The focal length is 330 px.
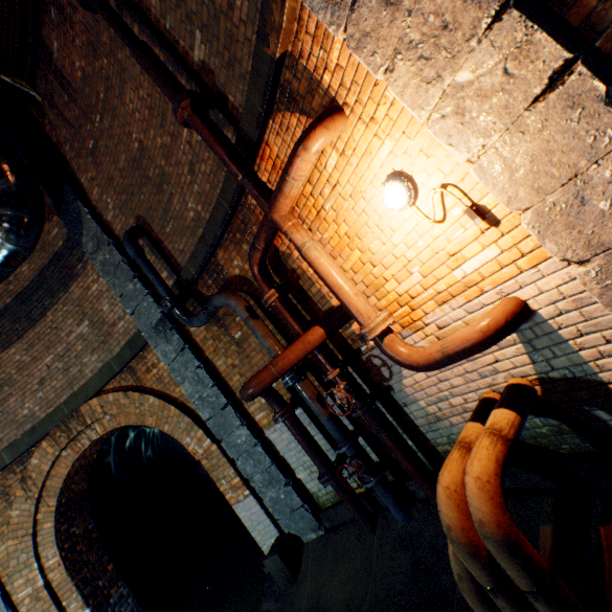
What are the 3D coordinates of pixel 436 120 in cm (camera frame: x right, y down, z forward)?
(76, -108, 194)

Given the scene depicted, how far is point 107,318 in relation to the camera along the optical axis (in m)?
6.38

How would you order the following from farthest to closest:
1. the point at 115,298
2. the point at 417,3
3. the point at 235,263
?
the point at 115,298, the point at 235,263, the point at 417,3

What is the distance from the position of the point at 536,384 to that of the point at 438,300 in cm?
97

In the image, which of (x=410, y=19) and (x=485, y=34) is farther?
(x=410, y=19)

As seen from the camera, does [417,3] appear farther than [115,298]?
No

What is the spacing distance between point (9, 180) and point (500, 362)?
7190 mm

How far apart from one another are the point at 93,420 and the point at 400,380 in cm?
588

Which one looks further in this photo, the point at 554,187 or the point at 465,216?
the point at 465,216

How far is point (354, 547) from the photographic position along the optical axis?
179 inches

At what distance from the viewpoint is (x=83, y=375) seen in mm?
6573

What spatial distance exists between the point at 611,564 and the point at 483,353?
5.10 ft

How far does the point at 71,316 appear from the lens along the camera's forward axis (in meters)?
6.61

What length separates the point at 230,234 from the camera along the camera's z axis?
15.0 ft

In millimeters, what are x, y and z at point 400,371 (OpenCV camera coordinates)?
(1024, 717, 3681)

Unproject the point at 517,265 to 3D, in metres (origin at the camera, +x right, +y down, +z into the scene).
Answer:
(1.43, -0.28, 2.28)

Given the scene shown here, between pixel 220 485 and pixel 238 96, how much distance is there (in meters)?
6.02

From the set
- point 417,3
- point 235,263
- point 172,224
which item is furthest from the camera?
point 172,224

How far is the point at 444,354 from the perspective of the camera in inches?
104

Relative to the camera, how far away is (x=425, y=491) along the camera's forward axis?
3.73m

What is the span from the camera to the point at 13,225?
5.17 m

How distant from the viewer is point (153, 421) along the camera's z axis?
627cm

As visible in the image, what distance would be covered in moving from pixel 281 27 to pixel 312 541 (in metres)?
6.30
